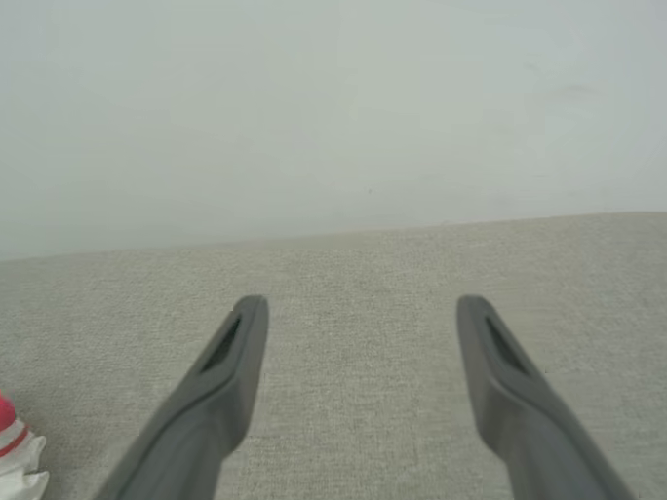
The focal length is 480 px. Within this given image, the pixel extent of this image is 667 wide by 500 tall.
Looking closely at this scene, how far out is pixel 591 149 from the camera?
1.763ft

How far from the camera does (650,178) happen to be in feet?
1.811

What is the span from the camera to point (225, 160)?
0.557 metres

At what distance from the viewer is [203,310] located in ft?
1.087

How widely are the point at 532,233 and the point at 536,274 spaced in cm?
7.0

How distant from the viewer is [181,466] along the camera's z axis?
0.067 metres

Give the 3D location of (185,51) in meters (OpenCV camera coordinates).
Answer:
(-0.150, -0.202, 0.502)

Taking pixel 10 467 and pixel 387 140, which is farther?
pixel 387 140

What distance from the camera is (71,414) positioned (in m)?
0.259

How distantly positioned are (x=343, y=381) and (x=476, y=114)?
1.233ft

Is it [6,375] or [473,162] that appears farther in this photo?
[473,162]

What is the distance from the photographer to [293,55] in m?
0.499

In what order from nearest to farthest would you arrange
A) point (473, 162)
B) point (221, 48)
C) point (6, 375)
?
1. point (6, 375)
2. point (221, 48)
3. point (473, 162)

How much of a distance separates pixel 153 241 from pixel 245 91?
0.226 meters

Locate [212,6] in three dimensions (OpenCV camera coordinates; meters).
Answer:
(-0.118, -0.237, 0.480)

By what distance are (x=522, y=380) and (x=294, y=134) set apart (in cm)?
49.0

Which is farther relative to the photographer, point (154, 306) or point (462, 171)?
point (462, 171)

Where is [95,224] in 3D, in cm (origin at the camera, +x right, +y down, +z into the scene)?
(-29.6, -3.1, 60.4)

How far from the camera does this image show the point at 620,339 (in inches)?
10.47

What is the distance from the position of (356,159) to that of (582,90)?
25.5cm

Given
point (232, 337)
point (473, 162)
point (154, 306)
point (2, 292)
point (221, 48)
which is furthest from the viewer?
point (473, 162)

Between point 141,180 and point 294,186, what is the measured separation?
17.8cm

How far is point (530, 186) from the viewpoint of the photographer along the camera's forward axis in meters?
0.561
